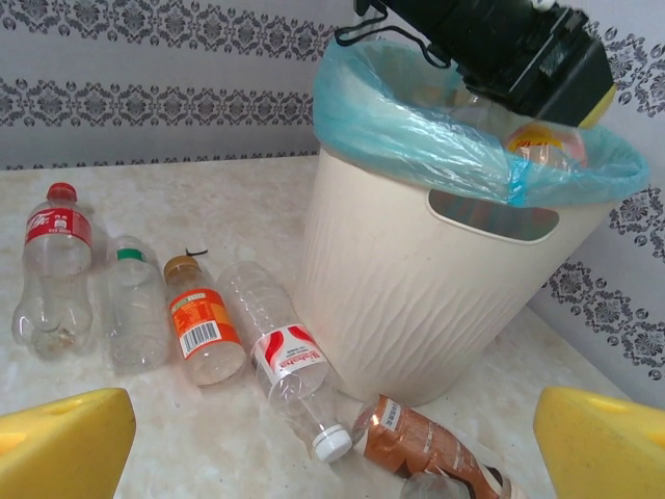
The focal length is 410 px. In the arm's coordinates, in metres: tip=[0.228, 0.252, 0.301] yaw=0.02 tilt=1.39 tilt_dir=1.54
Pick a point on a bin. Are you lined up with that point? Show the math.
Bin: at (417, 272)
Where the gripper would land if lowered vertically: below the picture
Gap right in the picture ≈ 0.091 m
Gap up in the picture ≈ 0.184 m
Picture right, in the arm's axes = (cos(yaw), sin(yaw)) = (cos(0.02), sin(0.02)) = (1.000, 0.020)
Picture up, in the arm's axes = (-sin(yaw), cos(yaw)) = (-0.020, 1.000)
Move = gap right * picture right + gap up * picture up = 0.091 * (1.000, 0.020) + 0.184 * (-0.020, 1.000) = (0.087, 0.186) m
Goal = tip + move = (0.228, 0.252) + (0.087, 0.186) = (0.315, 0.438) m
Length of the move = sqrt(0.087^2 + 0.186^2) = 0.205 m
Lined up (within 0.02 m)? 0.205 >= 0.02, so no
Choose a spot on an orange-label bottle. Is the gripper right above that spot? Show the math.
Orange-label bottle: at (202, 322)
Where the gripper would land if lowered vertically: below the picture
Gap right in the picture ≈ -0.067 m
Gap up in the picture ≈ 0.216 m
Picture right, in the arm's axes = (cos(yaw), sin(yaw)) = (cos(0.02), sin(0.02)) = (1.000, 0.020)
Picture up, in the arm's axes = (-sin(yaw), cos(yaw)) = (-0.020, 1.000)
Move = gap right * picture right + gap up * picture up = -0.067 * (1.000, 0.020) + 0.216 * (-0.020, 1.000) = (-0.071, 0.215) m
Goal = tip + move = (0.228, 0.252) + (-0.071, 0.215) = (0.157, 0.467) m
Length of the move = sqrt((-0.071)^2 + 0.215^2) = 0.226 m
Lined up (within 0.02 m)? 0.226 >= 0.02, so no
